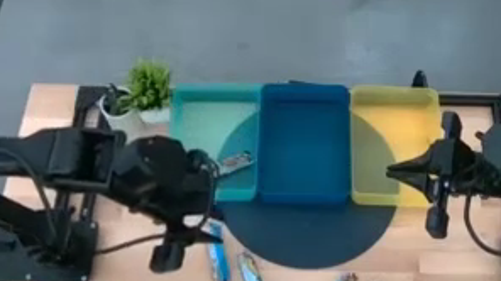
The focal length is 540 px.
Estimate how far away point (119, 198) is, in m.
0.69
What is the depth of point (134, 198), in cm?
69.6
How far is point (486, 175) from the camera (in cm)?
72.6
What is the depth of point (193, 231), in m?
0.74
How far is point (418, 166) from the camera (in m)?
0.80
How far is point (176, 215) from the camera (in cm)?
71.5
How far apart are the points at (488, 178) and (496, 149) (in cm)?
7.9
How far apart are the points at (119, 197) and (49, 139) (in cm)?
10.8
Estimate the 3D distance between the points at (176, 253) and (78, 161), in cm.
17.0
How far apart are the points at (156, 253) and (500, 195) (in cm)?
47.1
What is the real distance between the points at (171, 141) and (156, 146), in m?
0.02
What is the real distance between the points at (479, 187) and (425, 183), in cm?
7.3
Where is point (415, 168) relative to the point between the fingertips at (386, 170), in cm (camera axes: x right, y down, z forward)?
4.1, -0.2, -1.4
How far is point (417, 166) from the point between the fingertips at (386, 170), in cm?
4.7
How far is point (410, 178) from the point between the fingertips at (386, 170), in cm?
4.7
